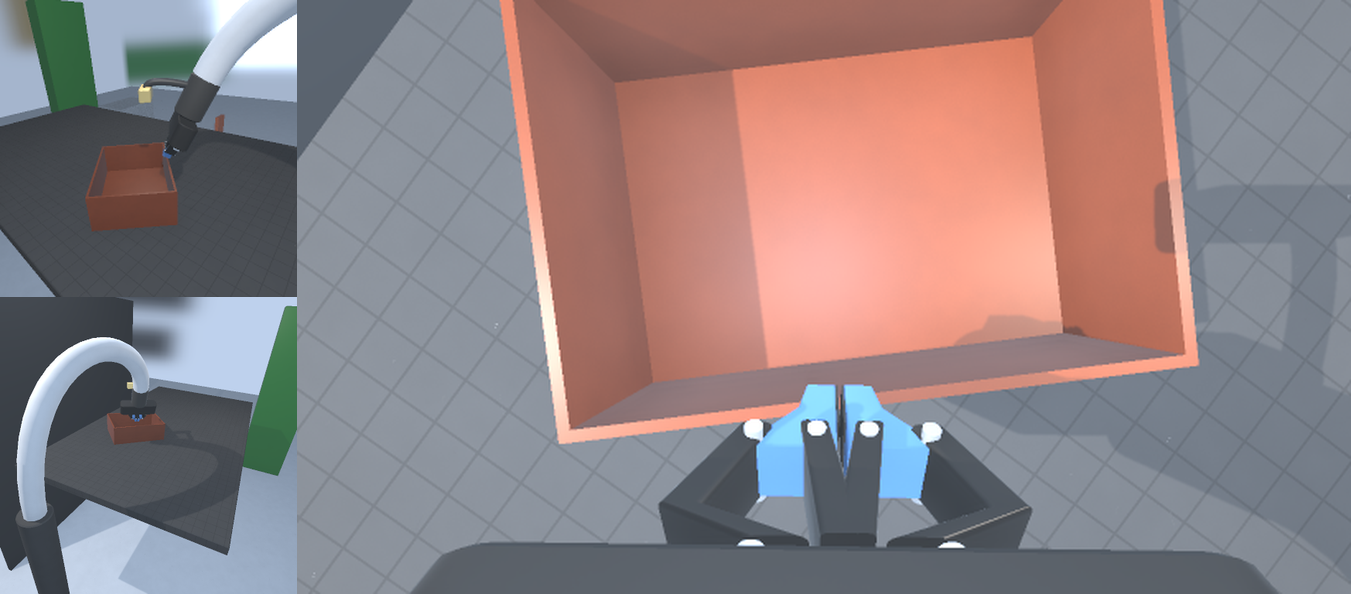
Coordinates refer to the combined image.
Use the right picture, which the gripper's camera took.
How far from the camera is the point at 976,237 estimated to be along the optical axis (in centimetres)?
22.3

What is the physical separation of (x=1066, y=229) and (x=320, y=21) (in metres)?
0.66

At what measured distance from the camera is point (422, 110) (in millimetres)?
220

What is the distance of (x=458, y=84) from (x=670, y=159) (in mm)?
119

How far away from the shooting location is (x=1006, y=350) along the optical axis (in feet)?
0.64

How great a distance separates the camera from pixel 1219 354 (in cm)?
23.0

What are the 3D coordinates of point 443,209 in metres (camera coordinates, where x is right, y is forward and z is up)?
(-0.202, 0.222, 0.047)

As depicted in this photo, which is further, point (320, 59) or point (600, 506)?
point (320, 59)

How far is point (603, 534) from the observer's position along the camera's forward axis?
0.743 feet

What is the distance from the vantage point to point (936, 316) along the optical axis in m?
0.22

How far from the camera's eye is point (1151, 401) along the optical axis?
0.754 ft

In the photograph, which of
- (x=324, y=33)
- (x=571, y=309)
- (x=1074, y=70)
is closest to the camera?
(x=571, y=309)

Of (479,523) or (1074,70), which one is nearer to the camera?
(1074,70)

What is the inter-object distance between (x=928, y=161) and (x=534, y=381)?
0.24m

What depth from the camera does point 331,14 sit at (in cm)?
39.7

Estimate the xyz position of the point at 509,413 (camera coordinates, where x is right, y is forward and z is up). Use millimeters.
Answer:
(-169, 224, -62)

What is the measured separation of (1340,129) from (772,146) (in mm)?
310

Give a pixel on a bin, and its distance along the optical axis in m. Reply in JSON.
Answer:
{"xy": [843, 199], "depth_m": 0.222}
